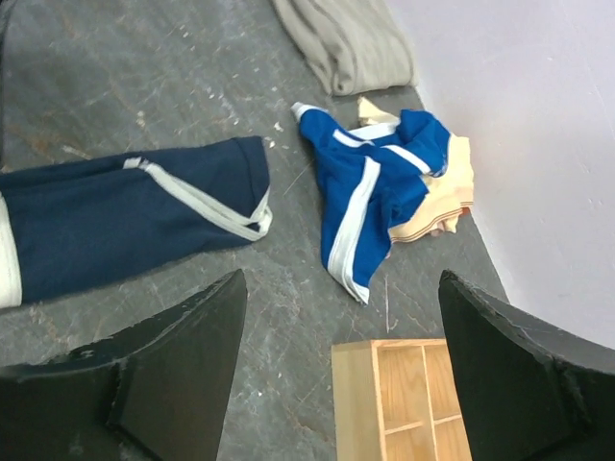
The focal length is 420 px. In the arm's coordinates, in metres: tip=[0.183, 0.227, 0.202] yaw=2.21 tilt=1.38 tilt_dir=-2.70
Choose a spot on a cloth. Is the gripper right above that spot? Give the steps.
Cloth: pixel (64, 228)
Going straight down, the gripper lands at: (130, 338)
Offset right in the image ≈ -0.057 m
Offset up in the image ≈ 0.056 m
Image right, in the arm's axes = (cos(yaw), sin(yaw)) = (cos(2.21), sin(2.21)) = (-0.597, 0.803)
Image up, in the arm's axes = (-sin(yaw), cos(yaw)) = (-0.803, -0.597)
Move = offset right × image right + offset up × image up = -0.057 × (-0.597, 0.803) + 0.056 × (-0.803, -0.597) = (-0.011, -0.079) m
New position = tip + move = (0.183, 0.227) + (-0.011, -0.079) = (0.172, 0.148) m
Length of the move = √((-0.011)² + (-0.079)²) = 0.080 m
Lined up (within 0.02 m)? 0.080 ≥ 0.02, so no
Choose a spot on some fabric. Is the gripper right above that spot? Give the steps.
Fabric: pixel (370, 170)
Going straight down, the gripper lands at: (130, 338)
Offset right in the image ≈ 0.182 m
Offset up in the image ≈ 0.186 m
Image right, in the arm's axes = (cos(yaw), sin(yaw)) = (cos(2.21), sin(2.21)) = (-0.597, 0.803)
Image up, in the arm's axes = (-sin(yaw), cos(yaw)) = (-0.803, -0.597)
Move = offset right × image right + offset up × image up = 0.182 × (-0.597, 0.803) + 0.186 × (-0.803, -0.597) = (-0.258, 0.035) m
New position = tip + move = (0.183, 0.227) + (-0.258, 0.035) = (-0.075, 0.262) m
Length of the move = √((-0.258)² + 0.035²) = 0.260 m
Lined up (within 0.02 m)? 0.260 ≥ 0.02, so no
